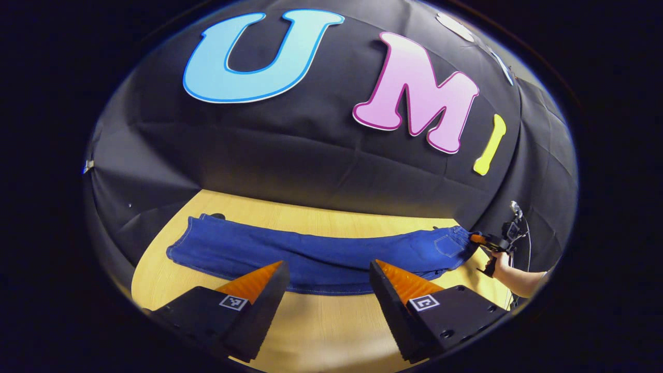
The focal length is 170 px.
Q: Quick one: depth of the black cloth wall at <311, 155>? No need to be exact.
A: roughly 39 centimeters
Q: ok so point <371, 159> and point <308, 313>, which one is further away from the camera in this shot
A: point <371, 159>
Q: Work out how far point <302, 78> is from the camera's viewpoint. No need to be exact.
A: roughly 25 centimeters
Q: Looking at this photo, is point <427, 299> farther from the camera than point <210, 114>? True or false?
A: false
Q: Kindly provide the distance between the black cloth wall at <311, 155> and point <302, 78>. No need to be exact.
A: roughly 21 centimeters
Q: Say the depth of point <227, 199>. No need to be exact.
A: roughly 52 centimeters
